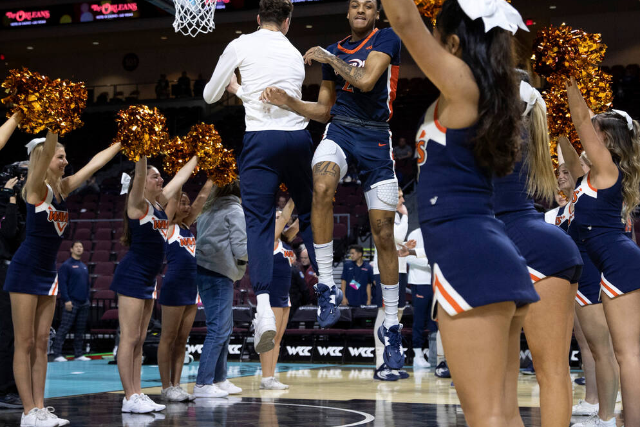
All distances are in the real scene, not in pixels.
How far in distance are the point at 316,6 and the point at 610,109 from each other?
1667 cm

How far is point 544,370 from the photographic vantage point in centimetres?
370

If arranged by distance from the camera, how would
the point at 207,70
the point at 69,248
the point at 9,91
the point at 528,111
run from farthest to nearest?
the point at 207,70
the point at 69,248
the point at 9,91
the point at 528,111

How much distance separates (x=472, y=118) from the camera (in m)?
2.59

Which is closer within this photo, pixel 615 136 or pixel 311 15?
pixel 615 136

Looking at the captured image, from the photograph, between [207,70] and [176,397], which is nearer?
[176,397]

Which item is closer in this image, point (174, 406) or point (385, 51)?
point (385, 51)

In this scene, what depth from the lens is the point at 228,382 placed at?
27.6ft

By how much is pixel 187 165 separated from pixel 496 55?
13.7 ft

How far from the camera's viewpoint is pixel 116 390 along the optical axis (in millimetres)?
8751

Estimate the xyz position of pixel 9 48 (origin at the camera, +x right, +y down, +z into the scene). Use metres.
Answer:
(-10.00, -5.31, 25.39)

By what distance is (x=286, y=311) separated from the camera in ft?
29.7

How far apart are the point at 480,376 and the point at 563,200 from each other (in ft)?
16.5

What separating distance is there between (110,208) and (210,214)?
38.8 ft

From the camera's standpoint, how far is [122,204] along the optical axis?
18.9m

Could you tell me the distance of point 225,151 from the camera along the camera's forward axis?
20.6 feet

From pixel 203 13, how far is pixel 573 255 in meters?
4.60

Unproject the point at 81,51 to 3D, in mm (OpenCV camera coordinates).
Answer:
(-7967, -5398, 26413)

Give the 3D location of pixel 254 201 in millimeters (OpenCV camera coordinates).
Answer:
(-369, -65, 4498)

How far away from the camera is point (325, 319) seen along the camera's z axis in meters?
4.22

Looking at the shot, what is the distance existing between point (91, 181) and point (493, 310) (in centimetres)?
1976

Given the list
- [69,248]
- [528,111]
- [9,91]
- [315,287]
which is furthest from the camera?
[69,248]

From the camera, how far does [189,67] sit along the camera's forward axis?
25.8 m
